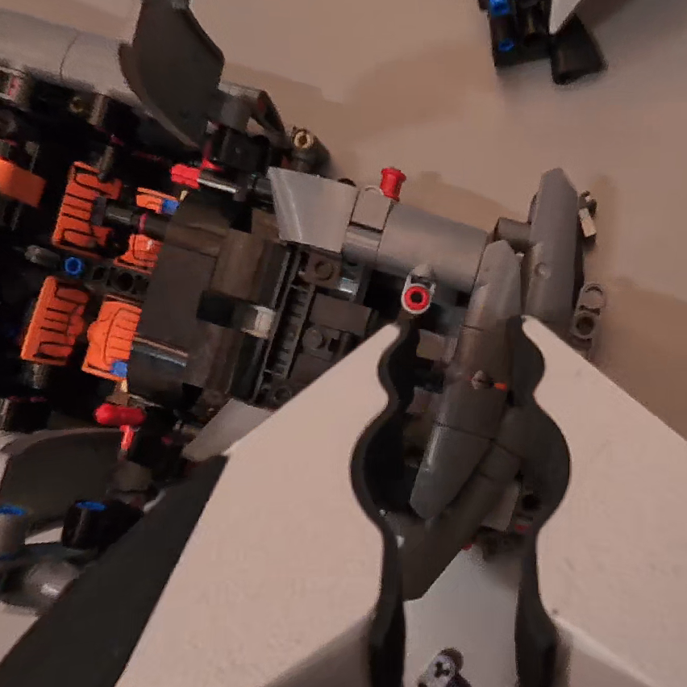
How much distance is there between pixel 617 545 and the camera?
72mm

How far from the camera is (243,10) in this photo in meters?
0.23

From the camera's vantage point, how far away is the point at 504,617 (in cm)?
17.7

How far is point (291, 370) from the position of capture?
0.565ft

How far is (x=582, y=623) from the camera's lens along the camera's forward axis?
64 millimetres

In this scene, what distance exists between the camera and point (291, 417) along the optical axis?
105mm

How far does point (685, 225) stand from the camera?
0.17 m
